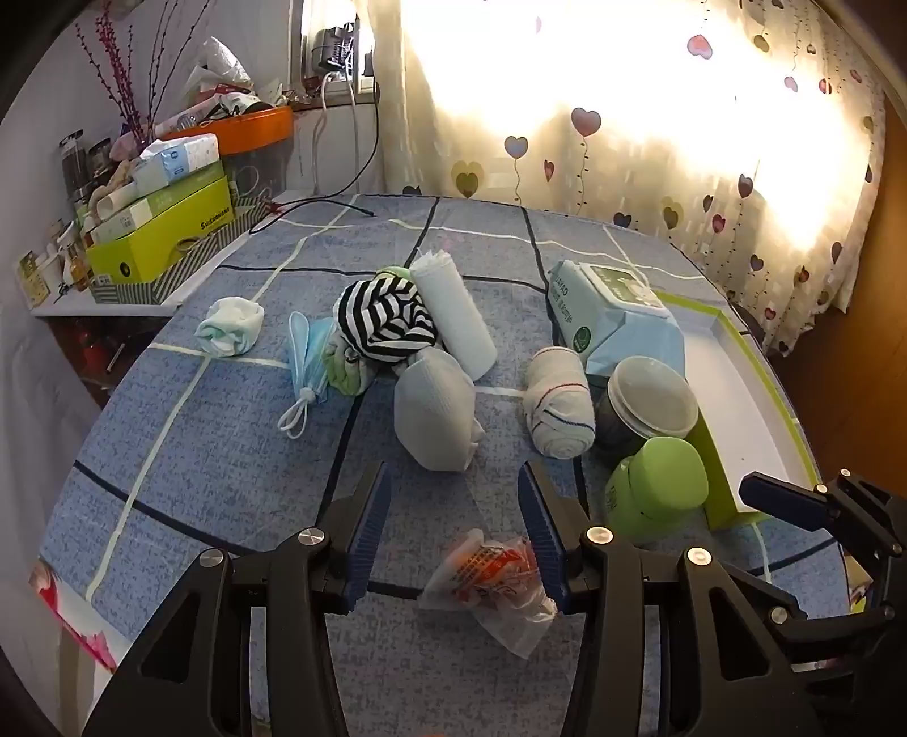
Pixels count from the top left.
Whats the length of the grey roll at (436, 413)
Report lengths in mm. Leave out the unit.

79

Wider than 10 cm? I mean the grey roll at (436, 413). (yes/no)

No.

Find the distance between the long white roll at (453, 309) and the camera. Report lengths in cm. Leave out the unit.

24.9

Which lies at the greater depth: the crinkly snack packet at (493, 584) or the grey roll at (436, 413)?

grey roll

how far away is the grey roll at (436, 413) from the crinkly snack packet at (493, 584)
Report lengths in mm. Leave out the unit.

102

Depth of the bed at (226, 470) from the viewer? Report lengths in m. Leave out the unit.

0.201

